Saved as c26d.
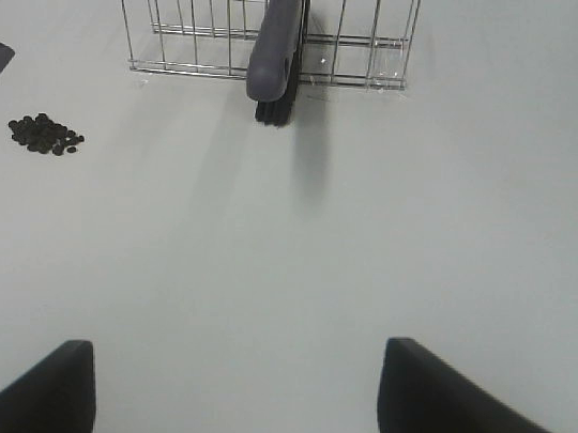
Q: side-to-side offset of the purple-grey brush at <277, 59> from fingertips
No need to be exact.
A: 34 millimeters to the right.
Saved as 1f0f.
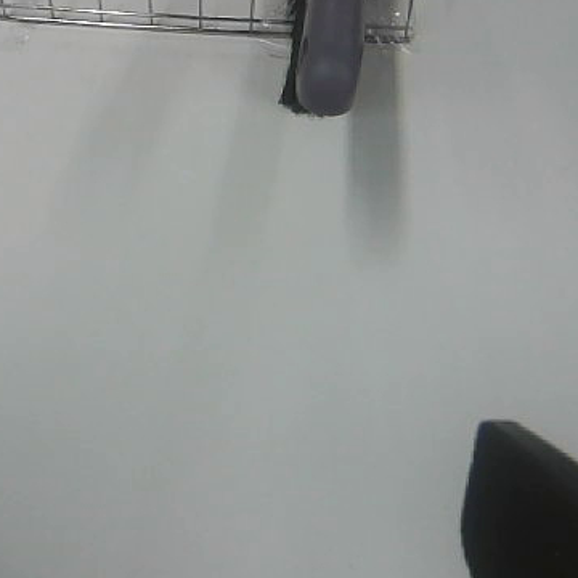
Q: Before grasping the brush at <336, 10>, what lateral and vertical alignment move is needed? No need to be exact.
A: 63 millimeters to the right; 52 millimeters up.
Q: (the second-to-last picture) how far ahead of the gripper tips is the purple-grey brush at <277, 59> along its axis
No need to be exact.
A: 278 millimeters.
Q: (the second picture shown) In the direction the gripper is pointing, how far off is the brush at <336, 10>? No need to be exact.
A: 279 millimeters.
